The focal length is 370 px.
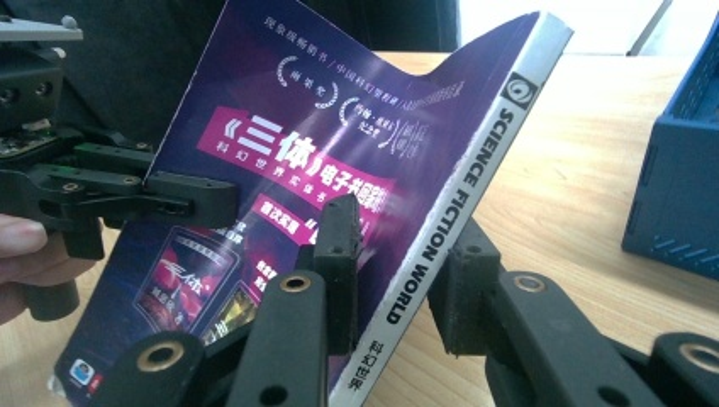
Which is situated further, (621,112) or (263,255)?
(621,112)

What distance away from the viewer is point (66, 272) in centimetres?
20.6

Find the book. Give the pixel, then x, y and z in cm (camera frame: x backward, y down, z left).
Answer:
[404,246], at (-7.6, 0.9, -0.9)

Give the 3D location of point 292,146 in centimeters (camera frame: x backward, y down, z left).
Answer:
(-18.6, -2.8, 3.3)

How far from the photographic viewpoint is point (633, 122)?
30.6cm

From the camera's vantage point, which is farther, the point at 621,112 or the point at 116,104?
the point at 116,104

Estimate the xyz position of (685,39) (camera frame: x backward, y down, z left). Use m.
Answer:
(-1.516, -0.675, -1.353)

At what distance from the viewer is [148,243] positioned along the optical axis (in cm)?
19.0

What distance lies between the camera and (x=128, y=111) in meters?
1.098

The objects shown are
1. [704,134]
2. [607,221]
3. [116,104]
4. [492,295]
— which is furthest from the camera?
[116,104]

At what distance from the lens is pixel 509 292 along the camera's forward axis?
66mm

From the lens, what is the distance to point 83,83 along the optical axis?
101.2cm

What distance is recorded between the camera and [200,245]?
188 mm

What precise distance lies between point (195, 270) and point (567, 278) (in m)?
0.209

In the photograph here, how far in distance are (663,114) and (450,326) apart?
16.7cm

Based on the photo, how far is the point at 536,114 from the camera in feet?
1.154

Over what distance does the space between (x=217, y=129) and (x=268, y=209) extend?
47mm

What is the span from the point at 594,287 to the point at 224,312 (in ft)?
0.666
